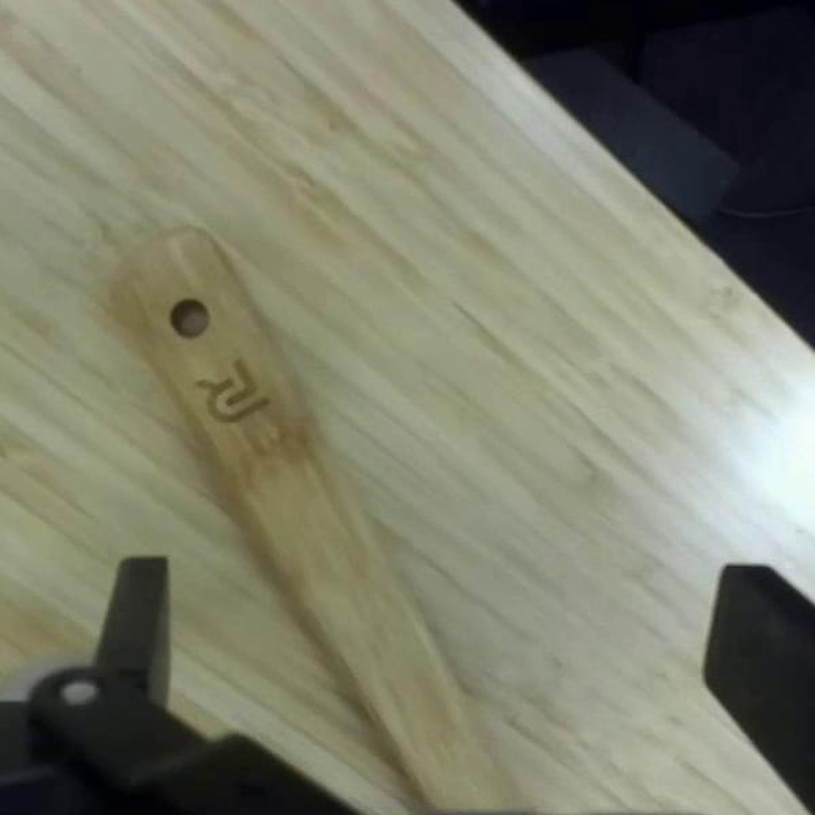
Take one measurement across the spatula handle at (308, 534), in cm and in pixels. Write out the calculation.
Physical span ≈ 2.3 cm
Edge pixels: (266, 557), (359, 507)
Span in the image = sqrt((359 - 266)^2 + (557 - 507)^2) = 106 px
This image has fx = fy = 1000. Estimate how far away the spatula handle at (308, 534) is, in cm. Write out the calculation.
Distance = focal length * physical span / span in the image = 1000 * 2.3 / 106 = 21.7 cm
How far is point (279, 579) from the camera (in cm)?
22.9
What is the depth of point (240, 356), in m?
0.203
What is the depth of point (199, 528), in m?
0.223
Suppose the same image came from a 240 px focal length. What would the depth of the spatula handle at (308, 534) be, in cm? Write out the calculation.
Distance = focal length * physical span / span in the image = 240 * 2.3 / 106 = 5.2 cm
